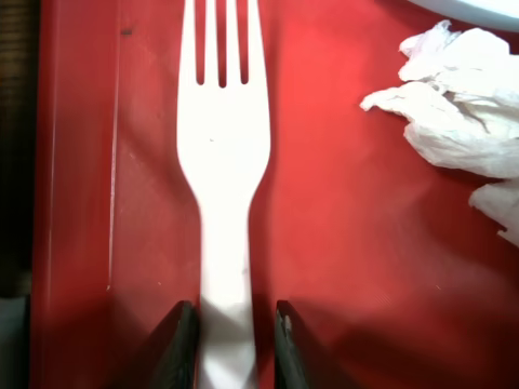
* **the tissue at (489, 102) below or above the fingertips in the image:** Above
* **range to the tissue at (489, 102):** 76 millimeters
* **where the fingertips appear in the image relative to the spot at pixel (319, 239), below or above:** Below
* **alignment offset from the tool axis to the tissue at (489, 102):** Right by 57 millimeters; up by 57 millimeters
